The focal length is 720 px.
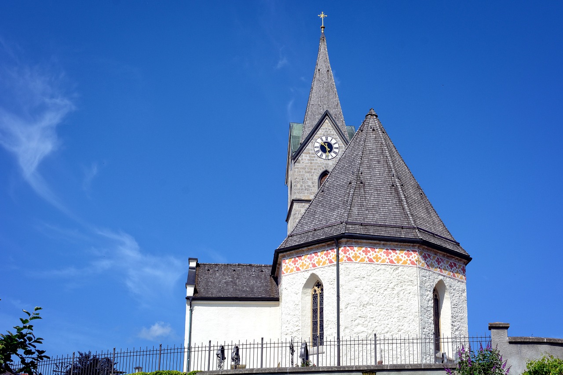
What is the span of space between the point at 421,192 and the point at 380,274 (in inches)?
218

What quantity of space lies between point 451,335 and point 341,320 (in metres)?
4.24

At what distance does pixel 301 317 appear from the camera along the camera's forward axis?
2628 centimetres

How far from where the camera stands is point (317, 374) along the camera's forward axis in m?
21.3

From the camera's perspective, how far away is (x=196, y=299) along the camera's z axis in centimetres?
3109

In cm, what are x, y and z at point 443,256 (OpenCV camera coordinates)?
(606, 260, 2673)

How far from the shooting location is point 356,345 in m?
24.4

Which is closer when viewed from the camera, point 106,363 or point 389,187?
point 106,363

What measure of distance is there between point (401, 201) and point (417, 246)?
2.31m

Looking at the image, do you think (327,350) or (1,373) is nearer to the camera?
(1,373)

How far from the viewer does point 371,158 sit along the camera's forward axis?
29.3 m

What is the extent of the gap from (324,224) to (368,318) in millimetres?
4106

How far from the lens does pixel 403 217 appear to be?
26.7 metres

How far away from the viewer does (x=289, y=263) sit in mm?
27562

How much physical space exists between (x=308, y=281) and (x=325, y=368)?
5653 mm

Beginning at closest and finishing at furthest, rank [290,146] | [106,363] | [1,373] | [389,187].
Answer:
[1,373] → [106,363] → [389,187] → [290,146]

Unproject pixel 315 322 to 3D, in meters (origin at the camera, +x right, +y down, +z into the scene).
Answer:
(1.23, 4.95, 26.25)

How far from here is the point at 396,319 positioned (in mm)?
24766

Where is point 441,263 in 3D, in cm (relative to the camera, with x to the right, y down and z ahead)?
(593, 284, 2656)

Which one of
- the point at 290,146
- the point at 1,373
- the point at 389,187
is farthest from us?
the point at 290,146

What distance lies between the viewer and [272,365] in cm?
2736

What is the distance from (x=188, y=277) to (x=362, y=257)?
32.6 ft
